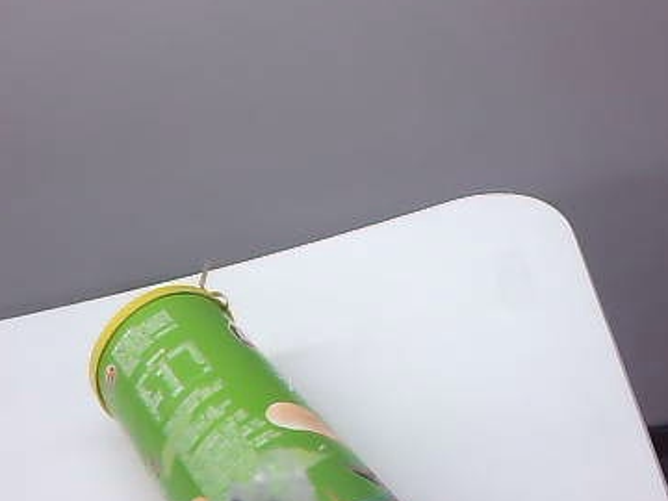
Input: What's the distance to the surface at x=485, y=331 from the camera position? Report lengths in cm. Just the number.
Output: 41.1
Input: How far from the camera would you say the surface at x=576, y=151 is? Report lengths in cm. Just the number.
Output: 82.6
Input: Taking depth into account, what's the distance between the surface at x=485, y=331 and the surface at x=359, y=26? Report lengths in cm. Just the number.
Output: 41.8
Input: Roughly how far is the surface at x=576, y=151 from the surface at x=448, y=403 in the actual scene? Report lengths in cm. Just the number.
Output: 50.9
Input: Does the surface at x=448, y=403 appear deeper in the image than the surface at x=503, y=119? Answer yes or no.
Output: no
